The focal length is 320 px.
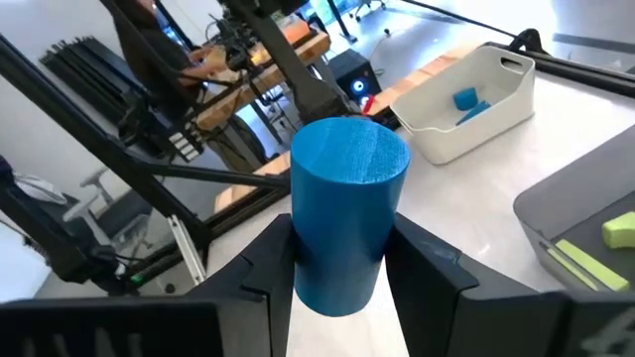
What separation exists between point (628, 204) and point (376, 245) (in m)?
0.395

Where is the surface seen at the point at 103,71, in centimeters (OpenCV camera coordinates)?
(-199.2, -100.4, 301.1)

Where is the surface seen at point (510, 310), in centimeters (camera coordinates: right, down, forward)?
(2.9, 2.0, 4.8)

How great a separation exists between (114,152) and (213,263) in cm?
28.2

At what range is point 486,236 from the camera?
392 mm

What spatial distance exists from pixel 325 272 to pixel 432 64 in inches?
31.53

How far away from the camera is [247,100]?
5.302ft

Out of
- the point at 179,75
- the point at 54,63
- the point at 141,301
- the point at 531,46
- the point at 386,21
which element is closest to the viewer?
the point at 141,301

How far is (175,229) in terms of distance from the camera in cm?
66.6

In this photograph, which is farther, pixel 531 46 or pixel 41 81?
pixel 531 46

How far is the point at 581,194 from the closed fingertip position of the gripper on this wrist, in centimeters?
33.9

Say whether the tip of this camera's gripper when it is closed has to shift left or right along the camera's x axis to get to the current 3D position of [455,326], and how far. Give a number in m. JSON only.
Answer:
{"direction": "right", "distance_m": 0.017}

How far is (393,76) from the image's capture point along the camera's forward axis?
107.42 inches

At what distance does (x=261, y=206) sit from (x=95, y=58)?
3322mm

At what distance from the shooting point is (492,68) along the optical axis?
55.5 cm

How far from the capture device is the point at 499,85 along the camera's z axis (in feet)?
1.816

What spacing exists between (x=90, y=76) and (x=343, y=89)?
8.179 ft

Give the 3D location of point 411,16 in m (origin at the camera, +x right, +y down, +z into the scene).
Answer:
(1.066, -1.811, 3.585)

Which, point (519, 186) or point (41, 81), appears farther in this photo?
point (41, 81)

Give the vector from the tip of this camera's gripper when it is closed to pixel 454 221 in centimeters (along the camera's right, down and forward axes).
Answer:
(17.6, 3.9, 32.2)

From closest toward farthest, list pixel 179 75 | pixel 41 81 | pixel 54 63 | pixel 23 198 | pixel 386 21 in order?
pixel 41 81 → pixel 23 198 → pixel 179 75 → pixel 54 63 → pixel 386 21

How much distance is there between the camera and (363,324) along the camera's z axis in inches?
15.50

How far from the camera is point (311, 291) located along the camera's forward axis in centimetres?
9.7

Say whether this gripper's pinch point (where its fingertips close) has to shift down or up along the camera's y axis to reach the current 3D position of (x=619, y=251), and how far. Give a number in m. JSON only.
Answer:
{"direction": "down", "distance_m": 0.051}

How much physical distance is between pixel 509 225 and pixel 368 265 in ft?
1.213

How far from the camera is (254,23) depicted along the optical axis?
0.556 meters
